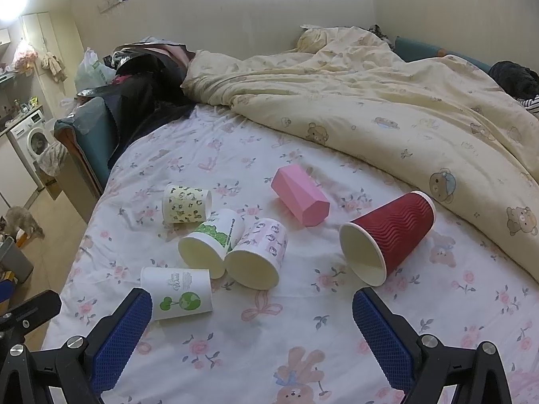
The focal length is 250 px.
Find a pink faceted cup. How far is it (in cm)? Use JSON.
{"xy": [301, 195], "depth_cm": 35.3}
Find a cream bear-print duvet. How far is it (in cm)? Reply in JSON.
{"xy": [421, 114], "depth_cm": 43.8}
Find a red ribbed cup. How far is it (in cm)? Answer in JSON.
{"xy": [387, 236], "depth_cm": 23.7}
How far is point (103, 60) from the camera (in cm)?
112.7
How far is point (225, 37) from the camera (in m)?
1.185
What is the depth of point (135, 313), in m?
0.093
